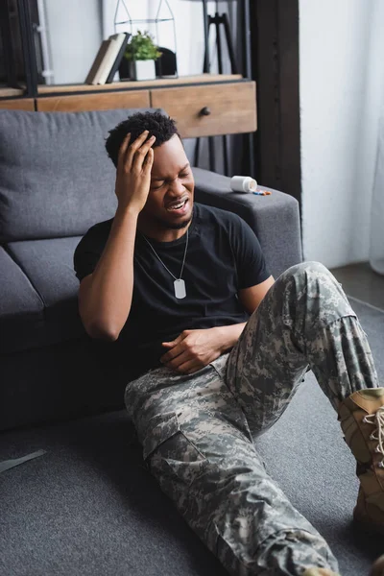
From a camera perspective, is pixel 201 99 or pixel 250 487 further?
pixel 201 99

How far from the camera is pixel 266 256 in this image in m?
2.30

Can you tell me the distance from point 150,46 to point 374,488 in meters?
2.22

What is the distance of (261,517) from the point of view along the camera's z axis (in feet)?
4.32

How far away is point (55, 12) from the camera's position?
10.3 ft

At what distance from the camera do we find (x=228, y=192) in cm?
243

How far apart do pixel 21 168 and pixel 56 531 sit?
125 centimetres

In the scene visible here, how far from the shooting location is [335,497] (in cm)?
168

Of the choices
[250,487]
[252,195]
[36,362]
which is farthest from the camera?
[252,195]

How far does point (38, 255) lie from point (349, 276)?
1549 millimetres

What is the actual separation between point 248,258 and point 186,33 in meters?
1.96

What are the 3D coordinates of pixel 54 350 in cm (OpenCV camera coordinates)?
(-38, 17, 202)

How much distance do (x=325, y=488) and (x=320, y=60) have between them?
2.01 m

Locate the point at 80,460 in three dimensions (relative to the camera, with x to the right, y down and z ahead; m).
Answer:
(-0.29, 0.44, 1.89)

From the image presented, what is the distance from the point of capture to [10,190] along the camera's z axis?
2.40 meters

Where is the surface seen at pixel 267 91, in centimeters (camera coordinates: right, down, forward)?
(34, -88, 332)

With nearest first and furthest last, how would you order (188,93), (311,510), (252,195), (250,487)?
(250,487)
(311,510)
(252,195)
(188,93)

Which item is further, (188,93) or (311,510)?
(188,93)

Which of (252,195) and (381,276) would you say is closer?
(252,195)

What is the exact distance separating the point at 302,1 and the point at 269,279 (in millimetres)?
1639

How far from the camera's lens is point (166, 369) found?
1784mm

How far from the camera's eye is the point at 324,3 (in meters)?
3.05

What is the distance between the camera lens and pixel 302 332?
1.48 meters
